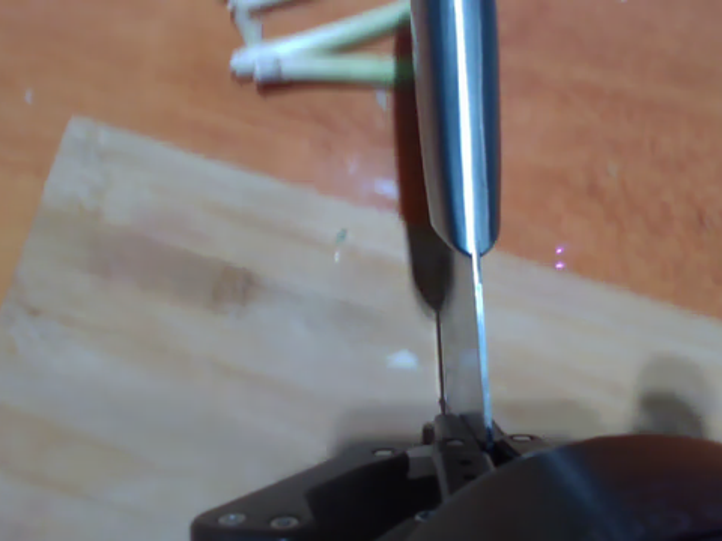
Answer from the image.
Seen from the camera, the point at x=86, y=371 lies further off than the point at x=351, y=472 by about 13.3 centimetres.
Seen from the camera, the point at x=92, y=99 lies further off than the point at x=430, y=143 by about 10.1 centimetres.
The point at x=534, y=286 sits 26.8 centimetres from the camera.
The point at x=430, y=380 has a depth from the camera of 26.3 centimetres.
